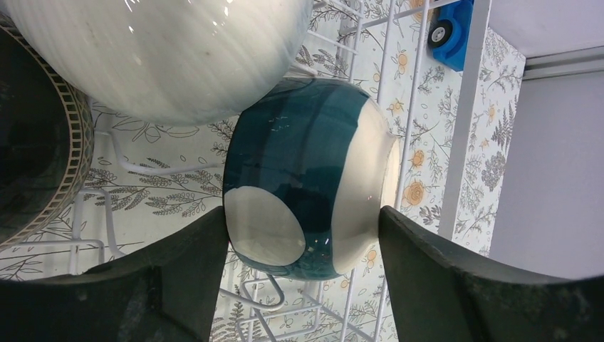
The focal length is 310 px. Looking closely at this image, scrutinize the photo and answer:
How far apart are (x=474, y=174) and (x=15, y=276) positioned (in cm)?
46.2

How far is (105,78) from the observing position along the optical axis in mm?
100

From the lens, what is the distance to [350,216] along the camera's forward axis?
0.128 m

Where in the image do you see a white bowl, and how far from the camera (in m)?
(164, 57), 0.097 m

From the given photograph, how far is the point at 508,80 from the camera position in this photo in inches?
17.19

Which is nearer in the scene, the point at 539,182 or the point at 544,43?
the point at 544,43

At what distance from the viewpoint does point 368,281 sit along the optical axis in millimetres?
322

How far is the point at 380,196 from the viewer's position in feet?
0.441

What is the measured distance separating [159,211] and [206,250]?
10.6 cm

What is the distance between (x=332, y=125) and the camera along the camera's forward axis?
127mm

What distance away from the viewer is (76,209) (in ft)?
0.577

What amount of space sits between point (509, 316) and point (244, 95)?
0.106m

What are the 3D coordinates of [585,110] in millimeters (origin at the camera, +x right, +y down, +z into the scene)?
(406, -92, 441)

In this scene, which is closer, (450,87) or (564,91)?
(450,87)

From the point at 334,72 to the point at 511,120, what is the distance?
0.341 meters

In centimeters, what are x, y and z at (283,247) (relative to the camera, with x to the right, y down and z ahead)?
(-0.9, 3.1, 13.1)

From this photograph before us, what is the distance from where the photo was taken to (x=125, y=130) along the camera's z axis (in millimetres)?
185

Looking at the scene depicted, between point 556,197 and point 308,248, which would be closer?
point 308,248
